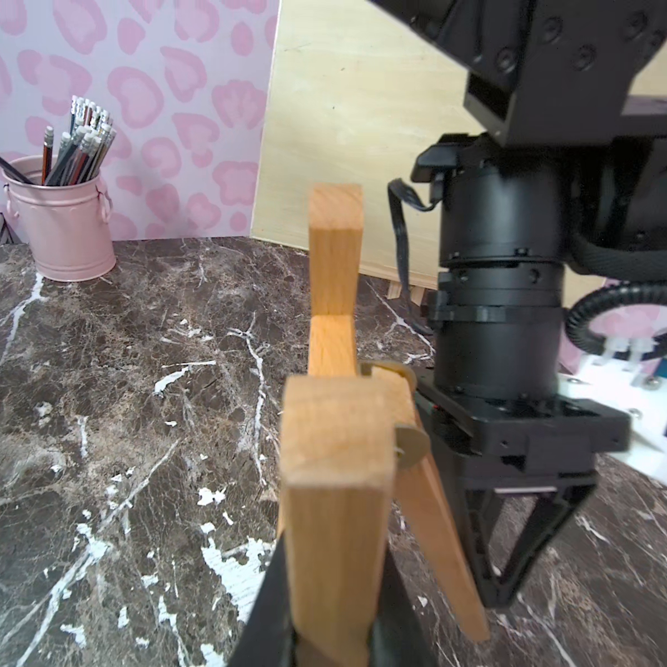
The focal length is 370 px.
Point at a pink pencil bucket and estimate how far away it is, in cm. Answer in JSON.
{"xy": [61, 216], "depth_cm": 42.3}
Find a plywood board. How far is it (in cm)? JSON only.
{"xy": [366, 98], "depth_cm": 42.1}
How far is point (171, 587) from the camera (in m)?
0.260
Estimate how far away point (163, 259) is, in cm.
54.3
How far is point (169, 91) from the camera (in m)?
0.544
